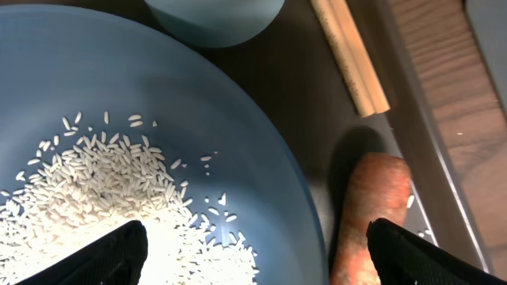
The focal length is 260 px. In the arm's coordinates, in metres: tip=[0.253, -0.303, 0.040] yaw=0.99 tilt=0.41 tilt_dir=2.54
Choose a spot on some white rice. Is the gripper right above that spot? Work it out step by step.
White rice: pixel (104, 190)
Where the gripper would land: (252, 208)
Offset right in the picture ≈ -0.076 m
Offset up in the picture ≈ 0.006 m
Picture right, in the arm's axes = (cos(yaw), sin(yaw)) = (cos(0.99), sin(0.99)) = (0.549, 0.836)
Picture up, in the arm's axes = (-sin(yaw), cos(yaw)) = (-0.836, 0.549)
Move = offset right × picture right + offset up × picture up = -0.076 × (0.549, 0.836) + 0.006 × (-0.836, 0.549) = (-0.047, -0.060) m
New position = tip + move = (0.253, -0.303) + (-0.047, -0.060) = (0.206, -0.363) m
Length of the move = √((-0.047)² + (-0.060)²) = 0.076 m
Lined up (within 0.02 m)? 0.076 ≥ 0.02, so no
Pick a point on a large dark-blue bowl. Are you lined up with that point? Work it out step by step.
Large dark-blue bowl: pixel (238, 119)
Where the gripper would land: (252, 208)
Offset right in the picture ≈ -0.005 m
Offset up in the picture ≈ 0.042 m
Picture right, in the arm's axes = (cos(yaw), sin(yaw)) = (cos(0.99), sin(0.99)) = (0.549, 0.836)
Picture up, in the arm's axes = (-sin(yaw), cos(yaw)) = (-0.836, 0.549)
Move = offset right × picture right + offset up × picture up = -0.005 × (0.549, 0.836) + 0.042 × (-0.836, 0.549) = (-0.038, 0.019) m
New position = tip + move = (0.253, -0.303) + (-0.038, 0.019) = (0.215, -0.284) m
Length of the move = √((-0.038)² + 0.019²) = 0.042 m
Lined up (within 0.02 m)? 0.042 ≥ 0.02, so no
